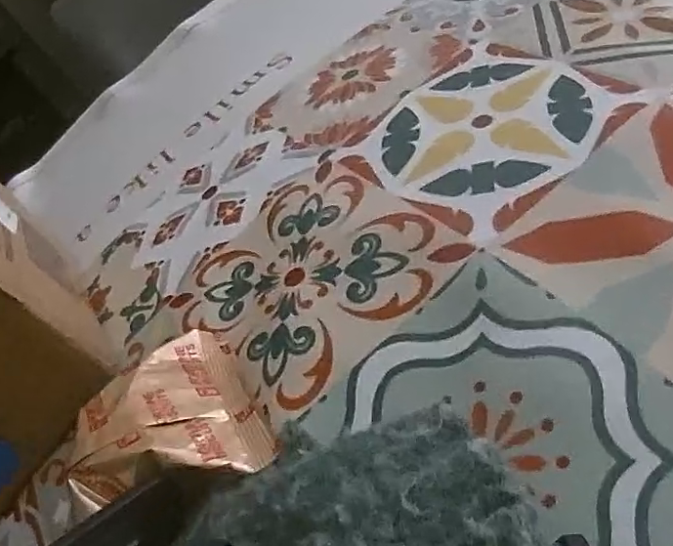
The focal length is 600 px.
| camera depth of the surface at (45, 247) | 27.9 centimeters |
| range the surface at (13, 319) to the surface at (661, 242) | 21.2 centimeters |
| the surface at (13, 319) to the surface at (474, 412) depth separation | 5.0 centimeters |
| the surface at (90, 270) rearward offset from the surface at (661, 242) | 16.3 centimeters |
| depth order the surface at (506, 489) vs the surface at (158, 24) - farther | the surface at (158, 24) |
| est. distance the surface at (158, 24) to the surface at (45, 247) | 40.5 centimeters |
